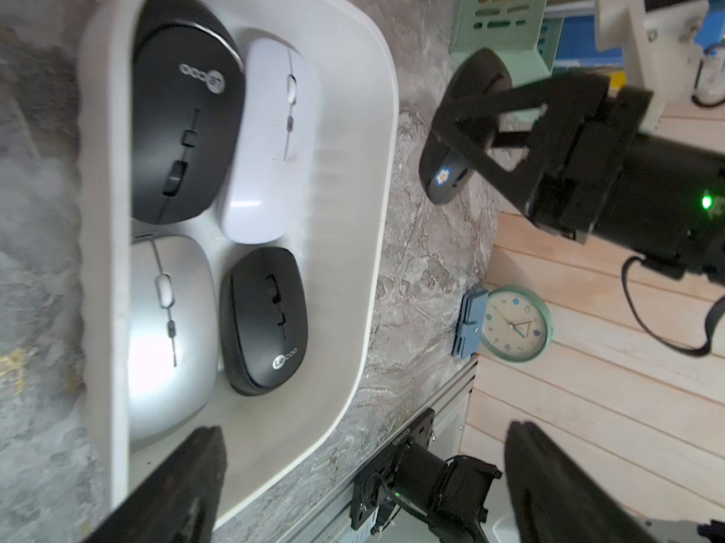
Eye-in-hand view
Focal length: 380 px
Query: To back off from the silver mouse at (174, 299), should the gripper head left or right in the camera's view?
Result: right
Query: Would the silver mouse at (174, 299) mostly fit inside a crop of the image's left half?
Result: yes
